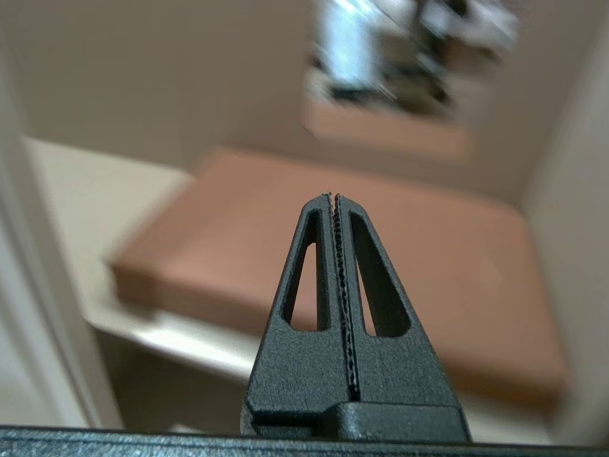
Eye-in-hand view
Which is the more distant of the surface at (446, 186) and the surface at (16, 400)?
The surface at (446, 186)

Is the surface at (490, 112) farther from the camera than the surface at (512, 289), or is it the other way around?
The surface at (490, 112)

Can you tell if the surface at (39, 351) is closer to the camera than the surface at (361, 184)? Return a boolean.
True

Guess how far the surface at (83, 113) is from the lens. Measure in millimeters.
1009 millimeters

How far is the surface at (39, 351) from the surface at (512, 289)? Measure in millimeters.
692 millimeters

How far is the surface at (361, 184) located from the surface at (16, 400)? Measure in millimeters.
723 millimeters

